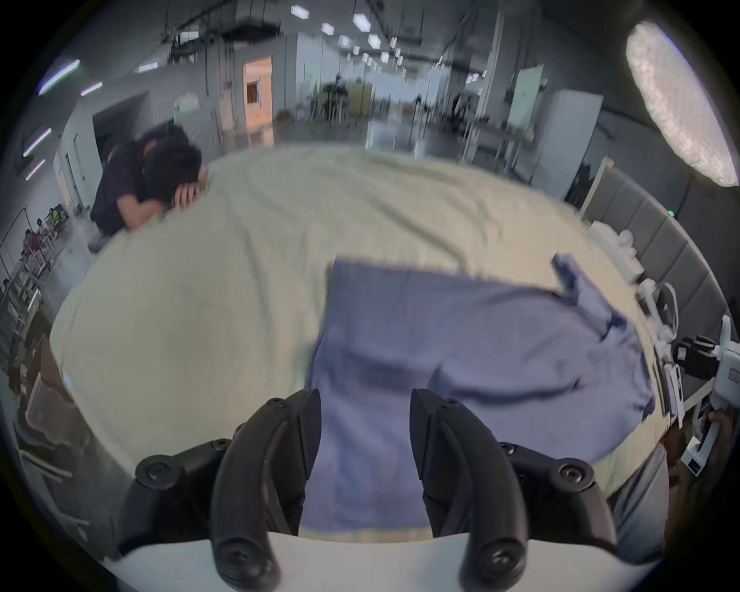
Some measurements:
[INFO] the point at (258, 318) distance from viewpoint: 24.1 cm.
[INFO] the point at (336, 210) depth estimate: 41.0 cm.
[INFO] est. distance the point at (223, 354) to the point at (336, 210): 32.7 cm.
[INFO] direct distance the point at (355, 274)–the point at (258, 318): 14.1 cm.
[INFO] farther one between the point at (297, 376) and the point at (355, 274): The point at (355, 274).
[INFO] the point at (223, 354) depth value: 20.7 cm.
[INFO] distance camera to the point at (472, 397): 20.3 cm.
